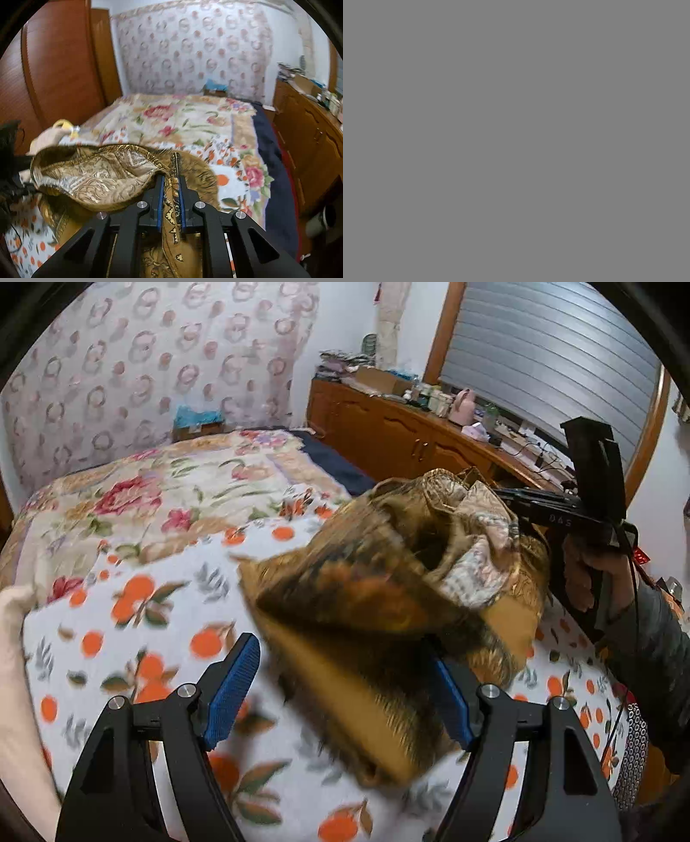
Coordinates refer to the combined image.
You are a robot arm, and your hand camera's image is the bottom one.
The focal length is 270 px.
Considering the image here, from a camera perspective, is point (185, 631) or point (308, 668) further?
point (185, 631)

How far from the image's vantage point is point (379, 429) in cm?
136.5

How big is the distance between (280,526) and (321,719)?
162 mm

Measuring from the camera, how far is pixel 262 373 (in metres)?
1.361

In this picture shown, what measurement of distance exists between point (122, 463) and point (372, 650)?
1.171 m

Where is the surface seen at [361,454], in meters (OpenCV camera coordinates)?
(0.141, -0.738, 1.543)

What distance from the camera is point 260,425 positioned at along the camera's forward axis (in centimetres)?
163.1

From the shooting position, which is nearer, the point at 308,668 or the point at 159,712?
the point at 159,712

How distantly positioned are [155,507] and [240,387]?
1.306m

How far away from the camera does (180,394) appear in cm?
116.5

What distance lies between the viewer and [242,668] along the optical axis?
3.68 inches

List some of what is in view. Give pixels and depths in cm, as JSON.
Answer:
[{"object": "wooden bench", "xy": [389, 429], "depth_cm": 131.8}]

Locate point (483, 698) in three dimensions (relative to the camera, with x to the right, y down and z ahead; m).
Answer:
(0.044, 0.038, 0.067)

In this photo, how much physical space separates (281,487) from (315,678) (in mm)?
726

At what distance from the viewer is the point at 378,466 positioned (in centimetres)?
147.2

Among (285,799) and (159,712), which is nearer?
(159,712)

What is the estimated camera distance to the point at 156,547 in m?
0.494

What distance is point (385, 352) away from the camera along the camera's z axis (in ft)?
4.539
